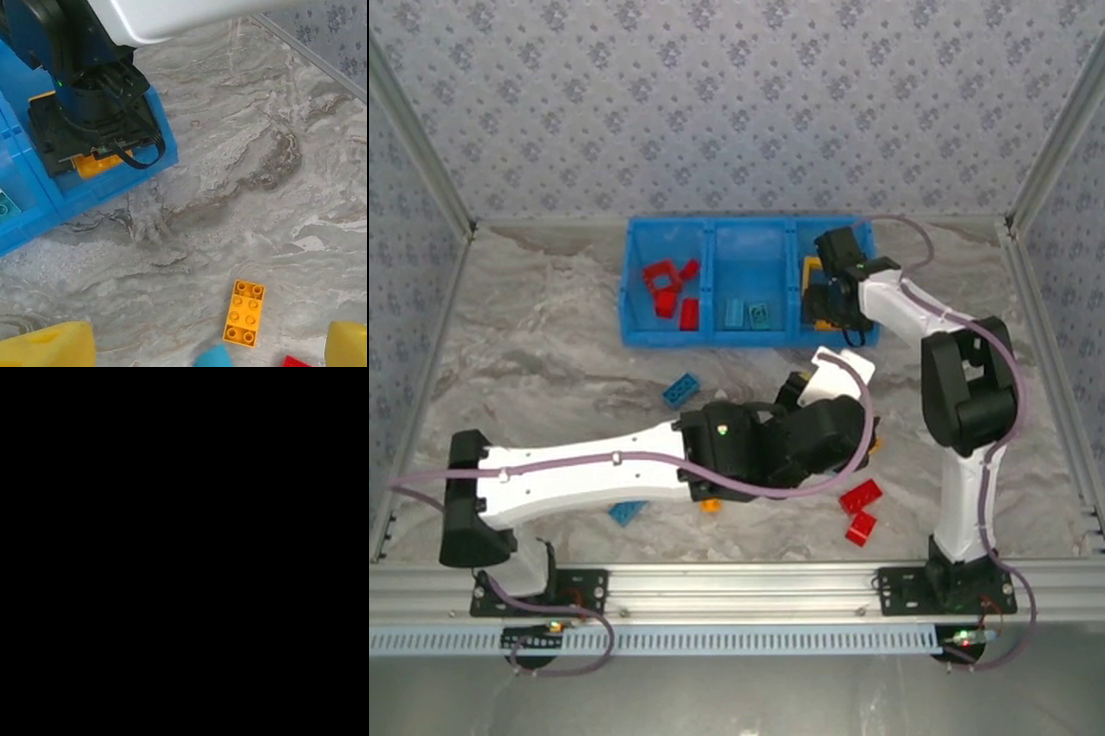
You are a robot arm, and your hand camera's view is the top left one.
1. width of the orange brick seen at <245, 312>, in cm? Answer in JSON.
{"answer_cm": 3.2}
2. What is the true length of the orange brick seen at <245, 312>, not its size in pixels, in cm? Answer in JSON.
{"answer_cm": 6.2}
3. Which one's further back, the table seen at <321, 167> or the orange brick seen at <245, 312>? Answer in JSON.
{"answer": "table"}
